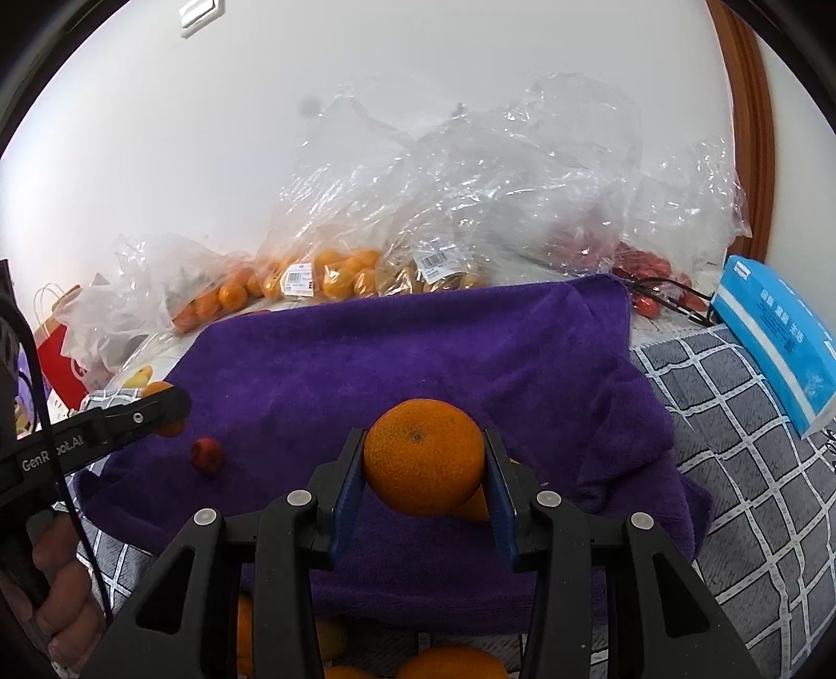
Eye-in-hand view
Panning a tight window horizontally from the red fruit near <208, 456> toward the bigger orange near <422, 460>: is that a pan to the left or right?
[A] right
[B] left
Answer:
[A] right
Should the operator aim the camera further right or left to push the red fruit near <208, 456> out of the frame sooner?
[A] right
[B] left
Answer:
[A] right
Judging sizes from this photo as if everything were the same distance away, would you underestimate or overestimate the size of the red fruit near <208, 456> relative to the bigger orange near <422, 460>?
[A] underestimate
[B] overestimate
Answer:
[A] underestimate
